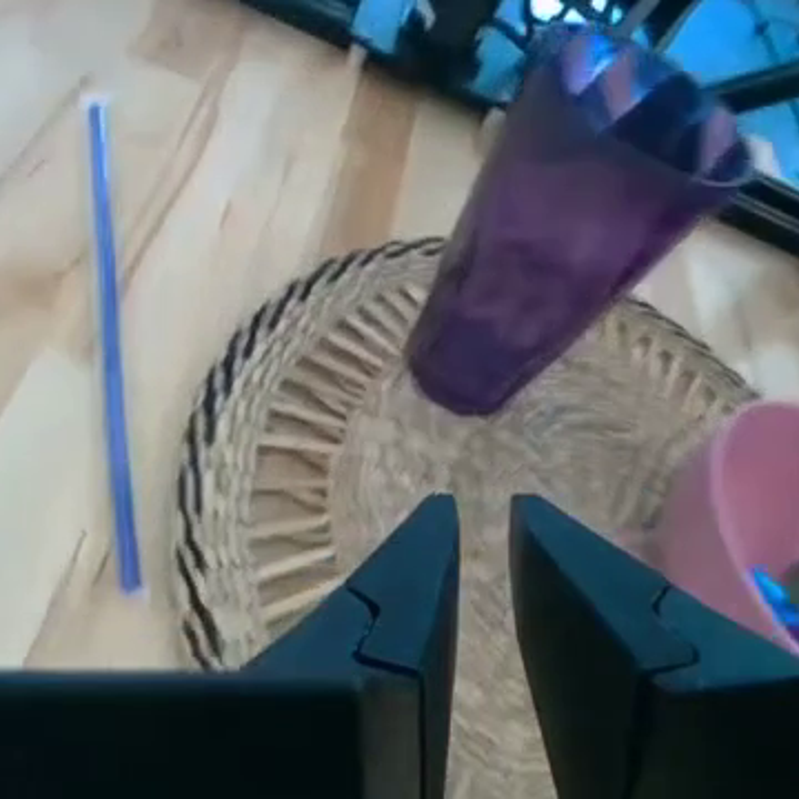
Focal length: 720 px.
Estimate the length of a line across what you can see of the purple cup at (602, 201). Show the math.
True size: about 14.9 cm
Endpoints: (519, 389), (665, 61)
Size in pixels = sqrt((665 - 519)^2 + (389 - 61)^2) = 359 px
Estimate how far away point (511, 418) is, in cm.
37.0
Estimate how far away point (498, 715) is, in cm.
28.2
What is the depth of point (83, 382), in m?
0.297
